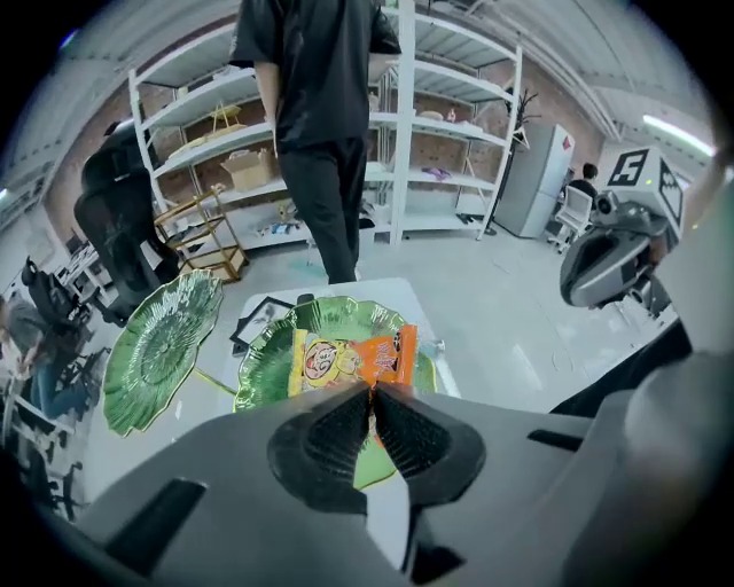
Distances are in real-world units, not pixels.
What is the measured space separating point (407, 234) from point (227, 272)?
164.0 centimetres

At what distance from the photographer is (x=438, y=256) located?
142.1cm

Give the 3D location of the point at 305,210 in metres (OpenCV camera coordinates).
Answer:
(-0.230, -0.315, 0.566)

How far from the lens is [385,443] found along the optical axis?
0.088m

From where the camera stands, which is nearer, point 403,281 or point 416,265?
point 403,281

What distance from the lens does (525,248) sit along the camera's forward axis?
164.4 centimetres

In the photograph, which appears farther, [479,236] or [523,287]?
[479,236]

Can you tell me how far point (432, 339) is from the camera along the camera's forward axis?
0.384 metres

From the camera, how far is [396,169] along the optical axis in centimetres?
107.1

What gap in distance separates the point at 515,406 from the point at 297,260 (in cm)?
170.2

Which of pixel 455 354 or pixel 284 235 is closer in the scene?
pixel 455 354

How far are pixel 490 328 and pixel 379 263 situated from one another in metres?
0.896

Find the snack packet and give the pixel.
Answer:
[350,359]

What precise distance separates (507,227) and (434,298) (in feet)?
6.417

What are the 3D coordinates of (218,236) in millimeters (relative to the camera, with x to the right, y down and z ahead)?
(-1590, -641, 1431)

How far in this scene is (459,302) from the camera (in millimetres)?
1051

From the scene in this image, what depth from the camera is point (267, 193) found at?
4.991 feet

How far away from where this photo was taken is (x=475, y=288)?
1.141 m
